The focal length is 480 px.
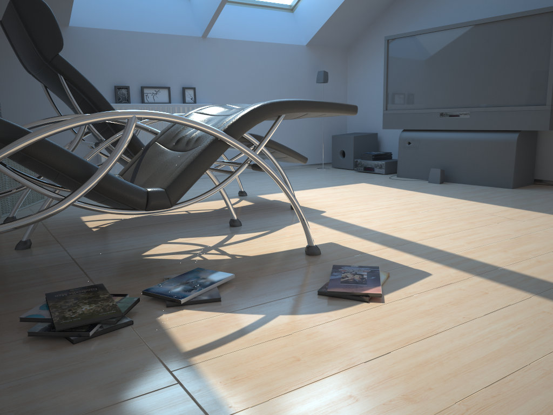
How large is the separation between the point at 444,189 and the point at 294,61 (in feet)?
8.64

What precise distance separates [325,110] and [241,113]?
450mm

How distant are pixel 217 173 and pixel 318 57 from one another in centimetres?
199

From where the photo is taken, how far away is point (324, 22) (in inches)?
217

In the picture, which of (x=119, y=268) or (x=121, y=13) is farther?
(x=121, y=13)

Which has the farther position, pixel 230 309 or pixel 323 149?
pixel 323 149

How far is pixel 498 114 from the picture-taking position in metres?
4.14

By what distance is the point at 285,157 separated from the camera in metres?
3.48

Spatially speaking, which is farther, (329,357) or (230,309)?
(230,309)

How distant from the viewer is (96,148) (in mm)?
2577

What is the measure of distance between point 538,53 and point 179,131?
10.1 feet

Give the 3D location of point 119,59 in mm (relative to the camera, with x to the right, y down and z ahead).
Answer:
(-1538, -1448, 4695)

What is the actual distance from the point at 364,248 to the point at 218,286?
829 millimetres

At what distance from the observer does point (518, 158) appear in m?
4.08

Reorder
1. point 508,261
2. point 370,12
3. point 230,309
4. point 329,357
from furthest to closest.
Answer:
1. point 370,12
2. point 508,261
3. point 230,309
4. point 329,357

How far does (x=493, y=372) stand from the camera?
1195mm

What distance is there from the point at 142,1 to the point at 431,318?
4.61 metres

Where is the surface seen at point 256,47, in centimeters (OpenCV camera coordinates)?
(-23, -183, 551)

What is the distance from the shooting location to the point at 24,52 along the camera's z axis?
8.67ft

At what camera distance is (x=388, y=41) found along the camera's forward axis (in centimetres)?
495

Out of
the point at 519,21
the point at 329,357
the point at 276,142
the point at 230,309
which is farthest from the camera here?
the point at 519,21

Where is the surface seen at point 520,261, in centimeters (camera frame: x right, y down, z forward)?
(106, 24, 208)

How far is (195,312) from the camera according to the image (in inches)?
62.9
